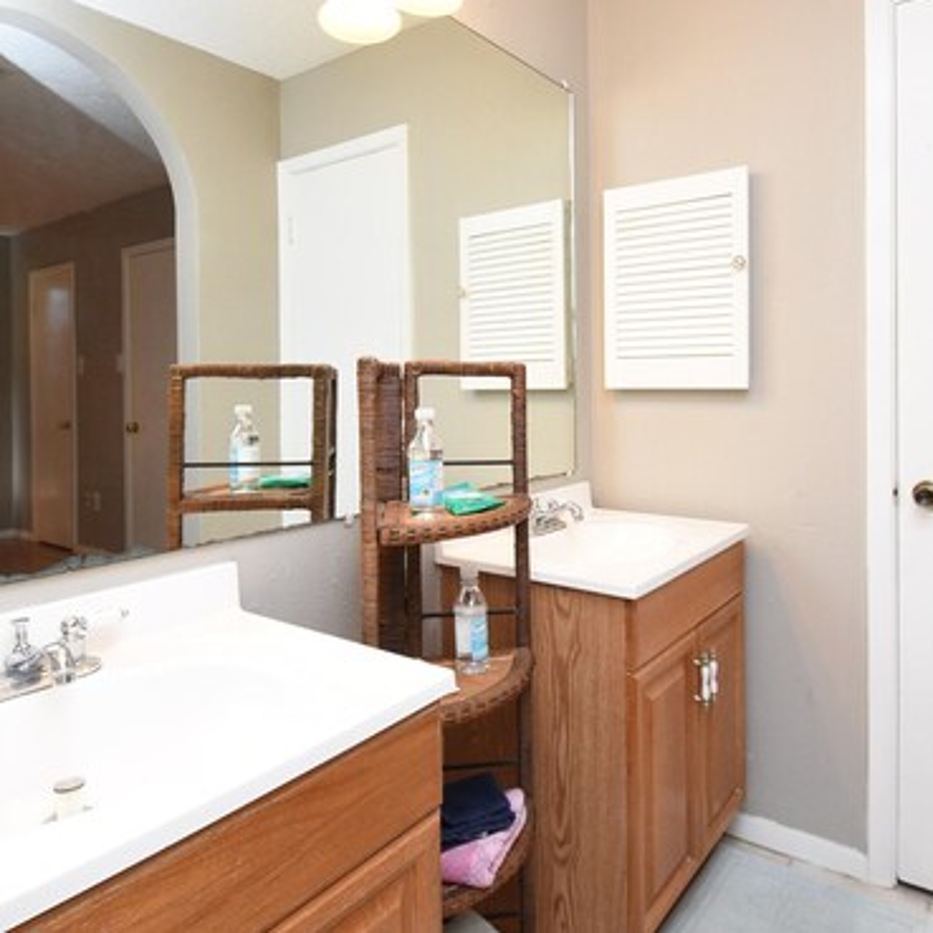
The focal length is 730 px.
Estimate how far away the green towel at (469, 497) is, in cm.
131.7
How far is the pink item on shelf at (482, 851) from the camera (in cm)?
120.2
